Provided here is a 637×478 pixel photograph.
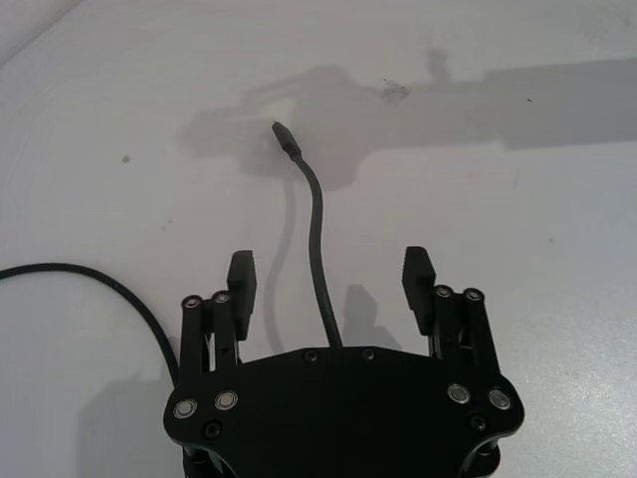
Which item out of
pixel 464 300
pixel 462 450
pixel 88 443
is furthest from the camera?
pixel 88 443

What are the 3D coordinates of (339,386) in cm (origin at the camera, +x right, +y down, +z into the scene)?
(0.5, 4.0, 10.2)

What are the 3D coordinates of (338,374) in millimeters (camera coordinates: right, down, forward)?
(5, 38, 105)

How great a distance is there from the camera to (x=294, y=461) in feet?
0.281

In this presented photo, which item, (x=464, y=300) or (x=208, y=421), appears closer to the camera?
(x=208, y=421)

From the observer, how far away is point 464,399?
0.099m

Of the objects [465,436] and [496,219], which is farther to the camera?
[496,219]

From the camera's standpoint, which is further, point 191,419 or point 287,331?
point 287,331

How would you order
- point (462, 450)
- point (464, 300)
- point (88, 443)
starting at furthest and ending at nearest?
point (88, 443)
point (464, 300)
point (462, 450)

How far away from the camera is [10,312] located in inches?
10.21

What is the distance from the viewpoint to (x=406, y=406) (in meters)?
0.097

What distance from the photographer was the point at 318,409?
9.7 centimetres

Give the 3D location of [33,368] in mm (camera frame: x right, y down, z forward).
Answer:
(-180, 85, 243)

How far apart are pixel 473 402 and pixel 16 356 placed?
278 millimetres

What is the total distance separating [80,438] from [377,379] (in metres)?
0.208

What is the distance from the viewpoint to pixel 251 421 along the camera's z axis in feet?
0.308

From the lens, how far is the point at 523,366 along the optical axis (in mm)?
219

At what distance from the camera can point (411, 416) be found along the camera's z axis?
9.5cm

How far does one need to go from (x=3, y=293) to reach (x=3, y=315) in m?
0.016

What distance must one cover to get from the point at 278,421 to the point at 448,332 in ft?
0.229

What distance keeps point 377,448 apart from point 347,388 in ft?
0.055

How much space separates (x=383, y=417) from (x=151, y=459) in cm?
17.9

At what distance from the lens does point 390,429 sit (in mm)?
92
